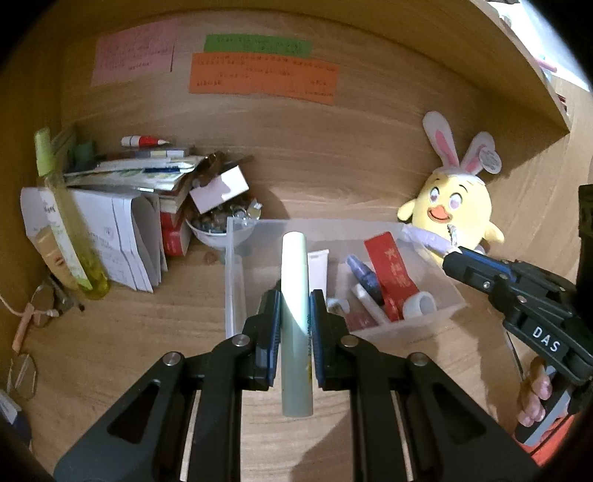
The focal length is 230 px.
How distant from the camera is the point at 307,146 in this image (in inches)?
13.03

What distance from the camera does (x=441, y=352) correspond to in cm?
23.2

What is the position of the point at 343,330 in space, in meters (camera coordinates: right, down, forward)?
(0.019, 0.037, 0.085)

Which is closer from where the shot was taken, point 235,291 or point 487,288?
point 487,288

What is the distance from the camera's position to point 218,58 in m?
0.221

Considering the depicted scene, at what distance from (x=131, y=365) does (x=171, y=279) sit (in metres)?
0.129

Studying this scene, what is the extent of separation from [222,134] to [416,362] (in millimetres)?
338

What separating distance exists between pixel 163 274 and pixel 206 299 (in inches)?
3.01

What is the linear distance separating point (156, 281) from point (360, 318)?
26.2 cm

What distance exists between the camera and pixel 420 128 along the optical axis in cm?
32.8

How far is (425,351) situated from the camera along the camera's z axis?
0.764 feet

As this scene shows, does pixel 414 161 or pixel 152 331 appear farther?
pixel 414 161

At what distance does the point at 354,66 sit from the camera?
25.5 cm

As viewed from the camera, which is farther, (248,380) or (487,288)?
(487,288)

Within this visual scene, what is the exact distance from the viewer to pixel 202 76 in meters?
0.234

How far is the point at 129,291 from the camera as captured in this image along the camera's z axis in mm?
233

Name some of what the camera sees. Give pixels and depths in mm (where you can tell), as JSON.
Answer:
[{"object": "yellow spray bottle", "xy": [63, 230]}, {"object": "red envelope", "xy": [389, 267], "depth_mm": 267}, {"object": "clear plastic bin", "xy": [234, 289]}, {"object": "bowl", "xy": [211, 230], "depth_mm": 274}, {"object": "yellow bunny plush", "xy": [456, 215], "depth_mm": 296}, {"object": "pale green tube", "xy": [295, 297], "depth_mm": 117}]

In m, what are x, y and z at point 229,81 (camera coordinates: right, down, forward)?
(-0.091, -0.217, 0.248)
